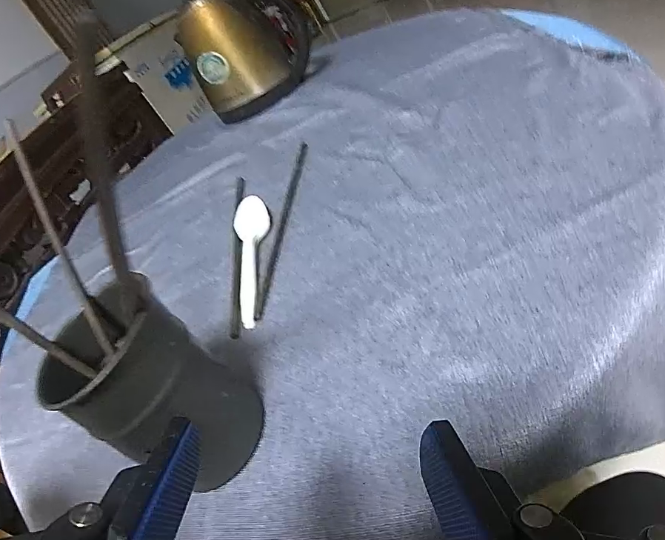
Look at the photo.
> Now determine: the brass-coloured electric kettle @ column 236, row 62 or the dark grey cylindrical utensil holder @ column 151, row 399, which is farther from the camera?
the brass-coloured electric kettle
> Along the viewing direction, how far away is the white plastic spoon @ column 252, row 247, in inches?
14.7 inches
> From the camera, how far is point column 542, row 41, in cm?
43.6 centimeters
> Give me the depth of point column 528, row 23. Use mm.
493 millimeters
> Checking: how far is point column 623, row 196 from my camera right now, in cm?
24.2 centimeters
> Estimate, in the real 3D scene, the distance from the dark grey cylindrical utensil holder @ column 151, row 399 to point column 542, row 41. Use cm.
52.0 centimeters
